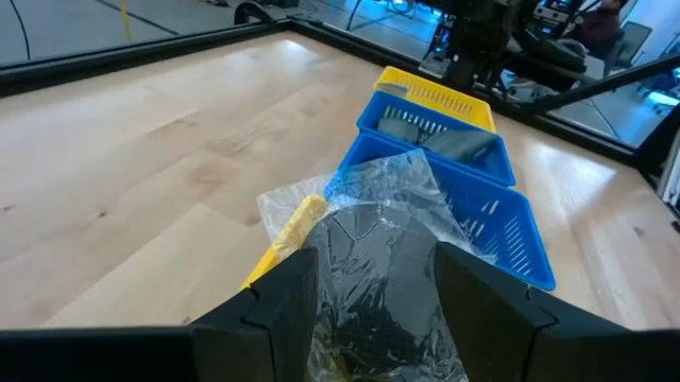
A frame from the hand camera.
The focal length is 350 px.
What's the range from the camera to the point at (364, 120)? 0.327 m
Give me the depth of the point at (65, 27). 2.349 m
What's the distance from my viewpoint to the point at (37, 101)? 0.307 m
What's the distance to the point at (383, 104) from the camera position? 0.399 m
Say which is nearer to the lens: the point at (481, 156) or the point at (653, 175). The point at (481, 156)
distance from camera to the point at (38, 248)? 0.201 m
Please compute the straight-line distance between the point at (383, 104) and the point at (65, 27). 2.960 m
